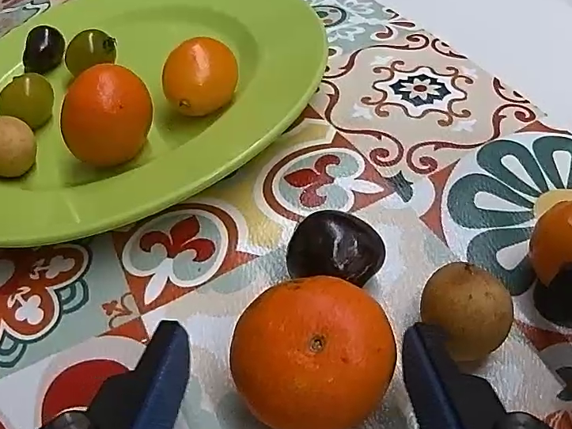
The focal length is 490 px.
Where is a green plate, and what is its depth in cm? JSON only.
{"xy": [65, 200], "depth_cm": 16.6}
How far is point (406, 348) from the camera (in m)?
0.12
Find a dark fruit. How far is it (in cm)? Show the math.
Position in the image: (329, 243)
Opposite edges: (289, 240), (384, 253)
Size in pixels = sqrt((384 - 289)^2 + (253 - 240)^2) = 96 px
Actual size: about 2.8 cm
Depth = focal length * actual size / size in pixels = 490 * 2.8 / 96 = 14.3 cm
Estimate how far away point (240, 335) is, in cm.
11.3
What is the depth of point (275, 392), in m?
0.10
